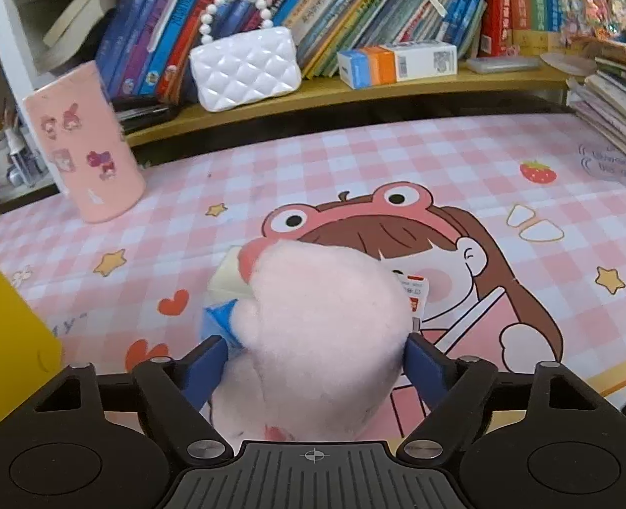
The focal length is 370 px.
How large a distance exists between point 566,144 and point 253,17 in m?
0.400

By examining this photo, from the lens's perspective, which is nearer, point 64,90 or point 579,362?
point 579,362

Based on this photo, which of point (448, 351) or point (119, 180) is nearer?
point (448, 351)

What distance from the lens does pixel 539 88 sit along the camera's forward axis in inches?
15.57

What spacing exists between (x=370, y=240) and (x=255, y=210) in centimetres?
10.9

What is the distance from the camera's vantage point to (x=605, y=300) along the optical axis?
7.33 inches

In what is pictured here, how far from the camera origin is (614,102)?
0.282m

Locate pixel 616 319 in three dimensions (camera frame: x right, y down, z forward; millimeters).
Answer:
(193, 42, 174)

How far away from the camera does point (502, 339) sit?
0.615 feet

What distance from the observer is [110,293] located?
0.269m

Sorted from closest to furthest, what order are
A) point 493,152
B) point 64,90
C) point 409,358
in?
1. point 409,358
2. point 64,90
3. point 493,152

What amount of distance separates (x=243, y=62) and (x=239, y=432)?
388 mm

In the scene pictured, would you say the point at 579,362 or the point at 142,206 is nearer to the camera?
the point at 579,362

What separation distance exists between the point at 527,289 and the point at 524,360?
0.053 metres

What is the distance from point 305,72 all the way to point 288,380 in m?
0.414

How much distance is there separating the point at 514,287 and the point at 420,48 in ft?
1.051

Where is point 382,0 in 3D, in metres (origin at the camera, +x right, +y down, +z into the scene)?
(0.089, -0.326, 0.388)

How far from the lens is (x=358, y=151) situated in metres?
0.370

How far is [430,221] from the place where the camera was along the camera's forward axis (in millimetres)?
272

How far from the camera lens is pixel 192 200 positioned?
0.350 metres

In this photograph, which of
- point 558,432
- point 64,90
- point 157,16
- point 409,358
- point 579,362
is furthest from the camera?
point 157,16

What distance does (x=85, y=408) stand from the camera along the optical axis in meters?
0.066

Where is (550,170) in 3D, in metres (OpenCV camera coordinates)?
(0.230, -0.081, 0.299)
